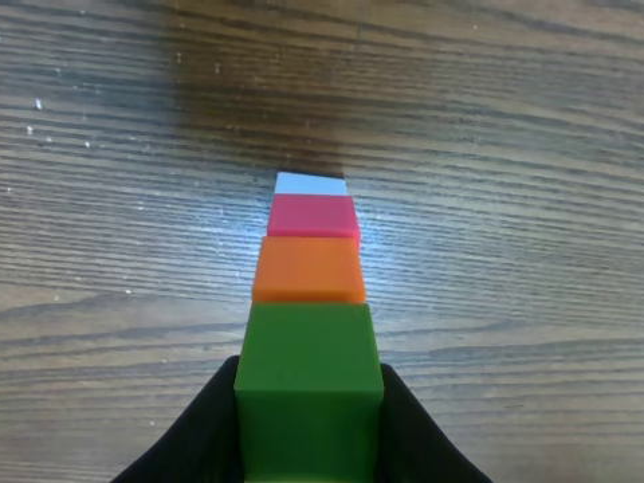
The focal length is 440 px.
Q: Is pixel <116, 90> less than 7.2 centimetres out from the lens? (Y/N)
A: N
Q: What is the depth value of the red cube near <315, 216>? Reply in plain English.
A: Around 12.6 centimetres.
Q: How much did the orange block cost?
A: Can't tell from the photo
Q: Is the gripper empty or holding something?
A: Holding something
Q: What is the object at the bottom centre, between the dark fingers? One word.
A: Cube
